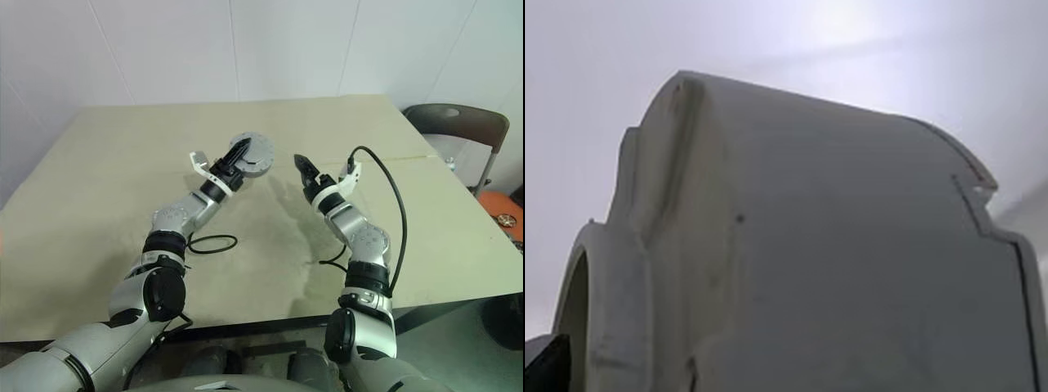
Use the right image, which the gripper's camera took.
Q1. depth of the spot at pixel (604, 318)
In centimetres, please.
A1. 7.6 centimetres

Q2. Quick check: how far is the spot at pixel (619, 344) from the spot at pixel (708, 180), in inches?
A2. 0.8 inches

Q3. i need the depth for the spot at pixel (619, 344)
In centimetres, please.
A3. 7.3 centimetres

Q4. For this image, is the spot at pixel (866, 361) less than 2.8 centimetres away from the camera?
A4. No

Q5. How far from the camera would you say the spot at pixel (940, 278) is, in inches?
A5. 2.9 inches

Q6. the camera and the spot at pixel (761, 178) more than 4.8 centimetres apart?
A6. Yes

